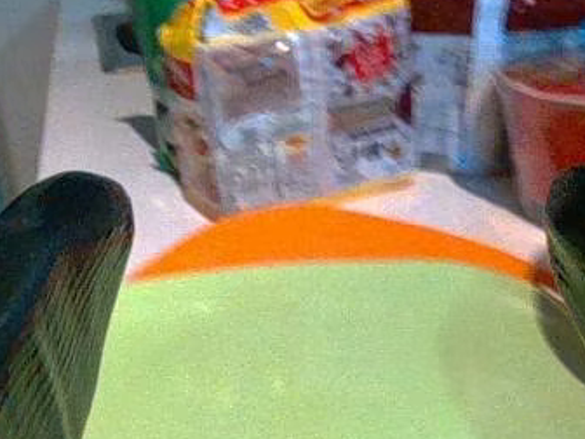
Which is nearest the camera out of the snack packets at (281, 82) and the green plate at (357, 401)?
The green plate
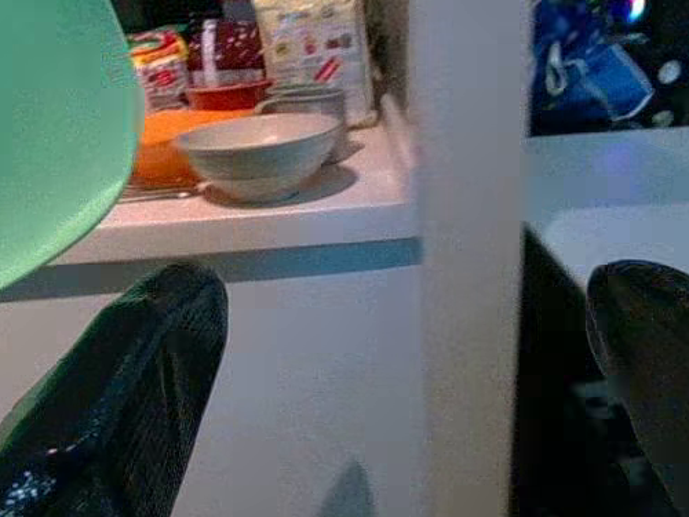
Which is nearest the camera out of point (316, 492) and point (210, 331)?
Point (210, 331)
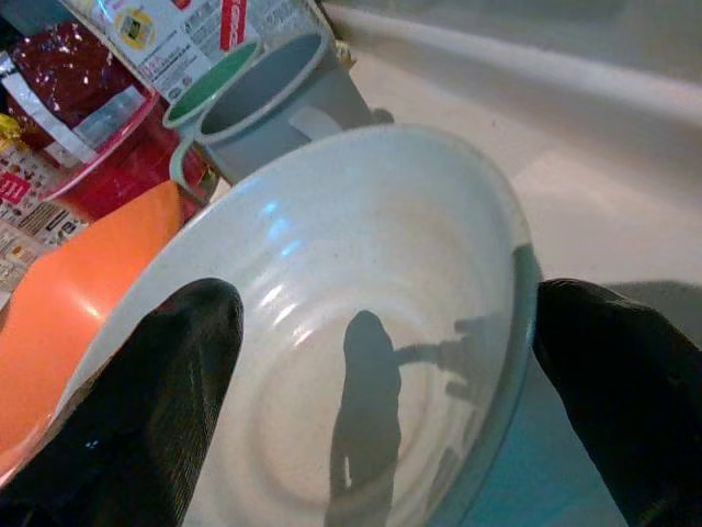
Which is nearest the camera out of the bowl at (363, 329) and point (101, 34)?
The bowl at (363, 329)
